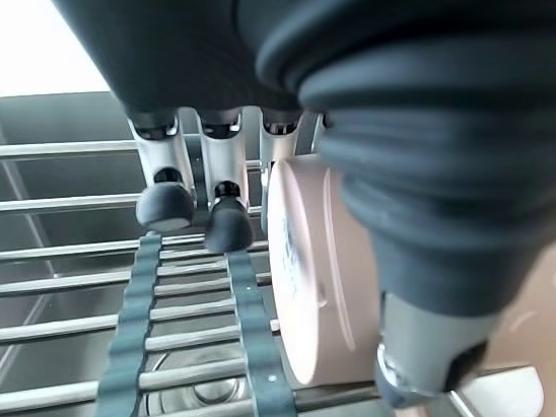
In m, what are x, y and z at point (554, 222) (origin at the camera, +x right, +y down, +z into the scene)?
(0.047, 0.003, 0.056)

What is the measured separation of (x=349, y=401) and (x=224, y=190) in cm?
10.1

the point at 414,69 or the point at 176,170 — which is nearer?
the point at 414,69

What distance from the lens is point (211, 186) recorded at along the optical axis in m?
0.153

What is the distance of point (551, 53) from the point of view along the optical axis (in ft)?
0.151

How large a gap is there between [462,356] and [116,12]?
0.099 m

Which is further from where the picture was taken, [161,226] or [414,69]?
[161,226]

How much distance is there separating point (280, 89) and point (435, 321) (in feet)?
0.206

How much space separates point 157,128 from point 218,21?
2.63 inches

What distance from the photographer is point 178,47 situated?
2.95 inches

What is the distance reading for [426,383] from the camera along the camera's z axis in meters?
0.069

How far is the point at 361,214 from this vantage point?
2.55 inches

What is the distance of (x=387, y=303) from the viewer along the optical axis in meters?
0.070

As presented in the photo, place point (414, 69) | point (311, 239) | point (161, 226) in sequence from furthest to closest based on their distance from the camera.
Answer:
point (161, 226), point (311, 239), point (414, 69)

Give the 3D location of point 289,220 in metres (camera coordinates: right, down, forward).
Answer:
(0.004, 0.004, 0.099)

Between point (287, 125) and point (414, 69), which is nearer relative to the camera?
point (414, 69)

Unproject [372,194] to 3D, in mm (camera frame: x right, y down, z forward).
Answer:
(18, -3, 61)

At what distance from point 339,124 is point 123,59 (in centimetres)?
5.3

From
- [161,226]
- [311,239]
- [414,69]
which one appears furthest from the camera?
[161,226]

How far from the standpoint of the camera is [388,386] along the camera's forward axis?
0.256 feet

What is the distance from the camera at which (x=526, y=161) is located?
0.162 feet

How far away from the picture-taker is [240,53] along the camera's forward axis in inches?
3.05
